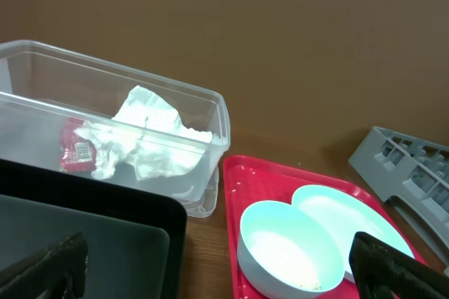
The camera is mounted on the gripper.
What's the lateral misalignment of the bowl located at 290,260 relative to the jaws (mm)? Positive means right. 84
Question for the scene: gripper goes 300 millimetres ahead in its facing direction — is the bowl located at 290,260 still beyond it? Nope.
